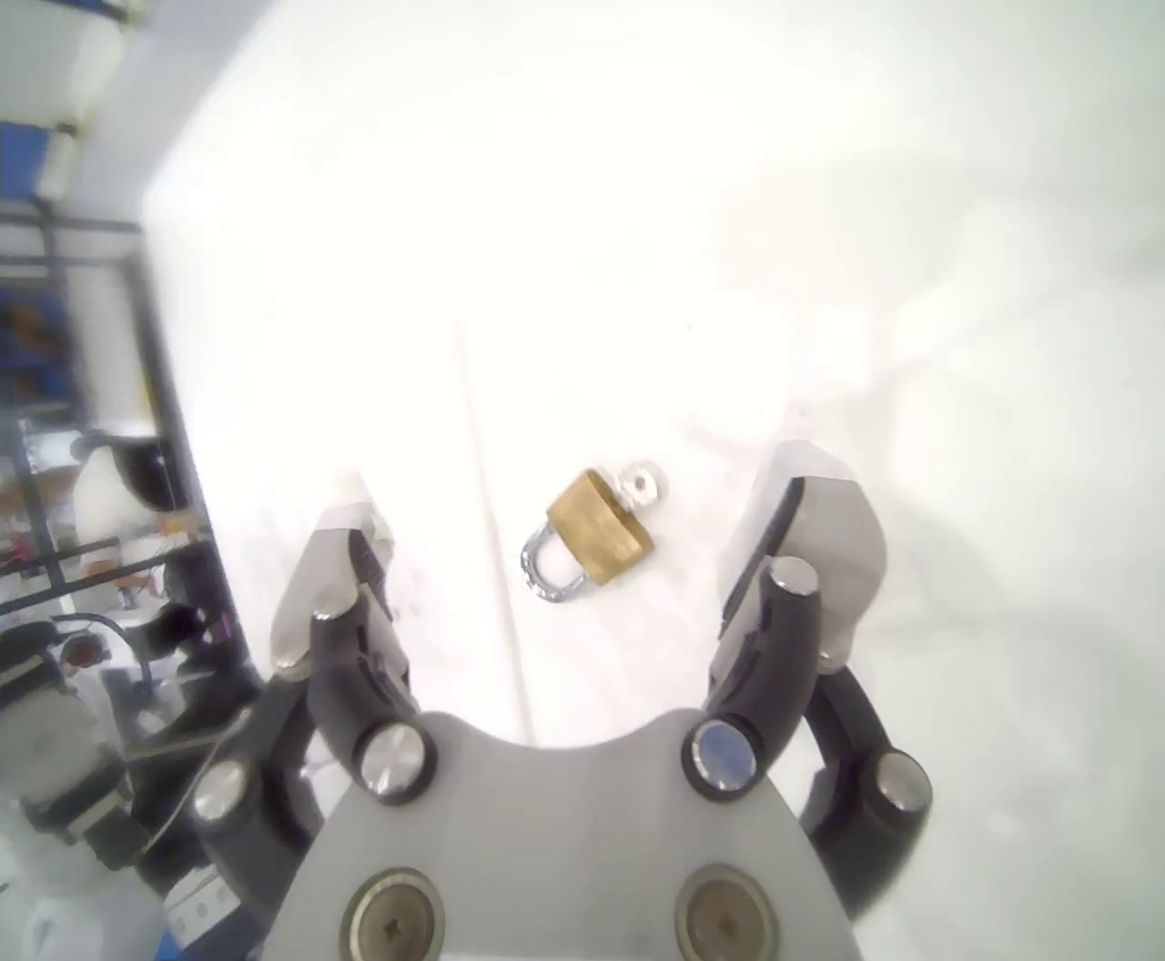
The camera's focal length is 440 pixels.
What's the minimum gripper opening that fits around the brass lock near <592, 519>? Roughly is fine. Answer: around 0.04 metres
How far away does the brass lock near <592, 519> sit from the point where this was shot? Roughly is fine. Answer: around 0.19 metres
